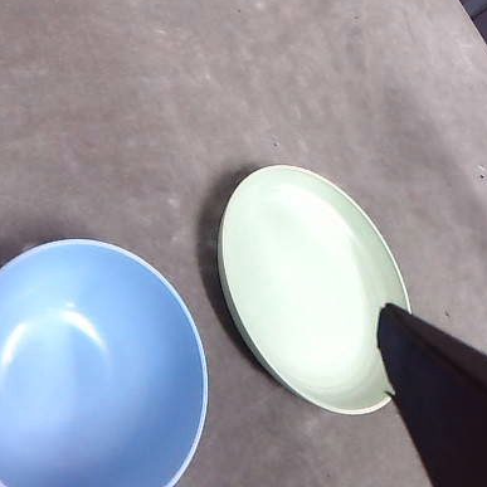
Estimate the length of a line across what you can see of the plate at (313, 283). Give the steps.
Actual span ≈ 19.7 cm
Opposite edges: (250, 175), (380, 408)
Apparent span = sqrt((380 - 250)^2 + (408 - 175)^2) = 267 px
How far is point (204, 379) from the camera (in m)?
0.316
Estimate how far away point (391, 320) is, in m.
0.113
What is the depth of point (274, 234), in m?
0.473
